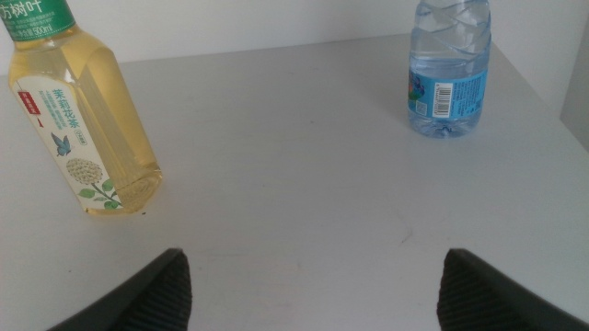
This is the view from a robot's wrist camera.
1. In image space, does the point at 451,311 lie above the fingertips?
no
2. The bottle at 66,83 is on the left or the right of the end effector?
left
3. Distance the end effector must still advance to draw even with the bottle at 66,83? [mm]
174
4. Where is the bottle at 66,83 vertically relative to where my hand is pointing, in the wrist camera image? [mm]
26 up
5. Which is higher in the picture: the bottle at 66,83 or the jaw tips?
the bottle at 66,83
